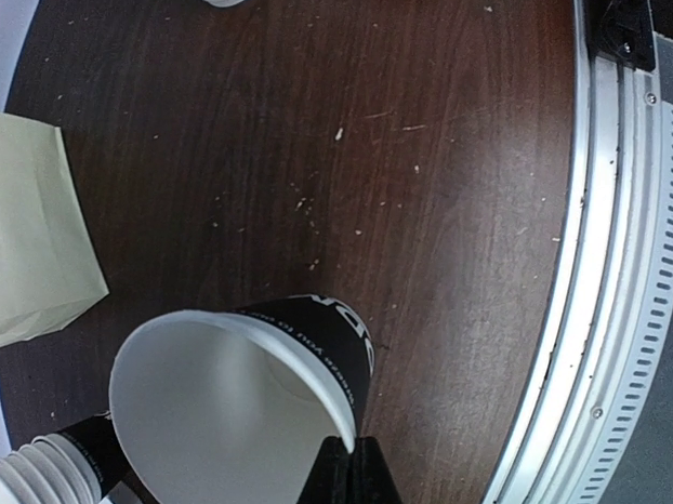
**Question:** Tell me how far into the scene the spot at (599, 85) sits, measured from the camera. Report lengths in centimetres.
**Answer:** 22.5

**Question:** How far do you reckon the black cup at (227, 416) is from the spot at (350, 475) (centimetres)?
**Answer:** 9.1

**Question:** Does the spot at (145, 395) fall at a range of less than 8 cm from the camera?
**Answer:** No.

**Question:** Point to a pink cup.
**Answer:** Pink cup not found.

